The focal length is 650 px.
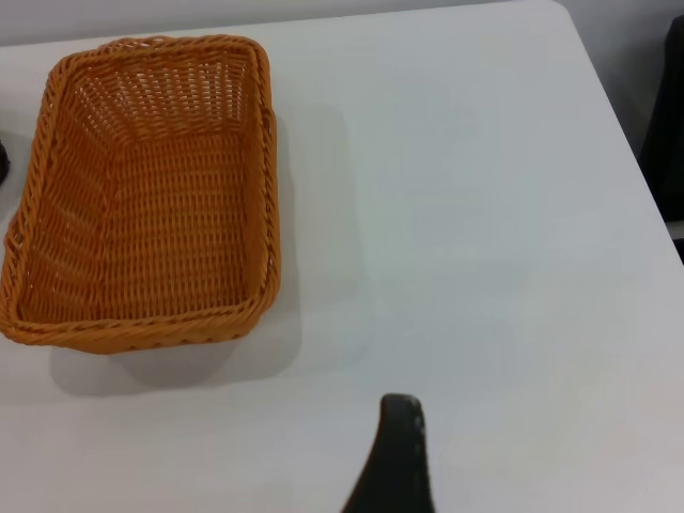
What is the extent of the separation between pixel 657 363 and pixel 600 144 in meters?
0.22

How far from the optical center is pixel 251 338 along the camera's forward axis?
52.2 cm

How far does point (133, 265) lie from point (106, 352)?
0.308 feet

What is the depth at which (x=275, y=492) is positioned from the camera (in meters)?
0.46

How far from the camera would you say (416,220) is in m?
0.58

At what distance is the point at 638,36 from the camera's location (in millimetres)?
821

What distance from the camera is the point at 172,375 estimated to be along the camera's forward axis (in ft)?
1.67

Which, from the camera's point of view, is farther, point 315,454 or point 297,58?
point 297,58

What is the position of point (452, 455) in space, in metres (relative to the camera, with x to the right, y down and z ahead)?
(0.082, 0.137, 0.463)

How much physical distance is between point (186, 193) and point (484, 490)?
36.1 centimetres

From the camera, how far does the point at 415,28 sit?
2.373 feet

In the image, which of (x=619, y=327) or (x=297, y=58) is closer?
(x=619, y=327)

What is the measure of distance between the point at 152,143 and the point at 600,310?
438 millimetres

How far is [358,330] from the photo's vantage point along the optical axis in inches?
20.51

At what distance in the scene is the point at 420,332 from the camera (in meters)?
0.52

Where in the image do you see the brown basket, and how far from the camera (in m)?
(151, 204), 0.600 m

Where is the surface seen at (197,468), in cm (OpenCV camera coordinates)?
(-9.9, 14.8, 46.8)
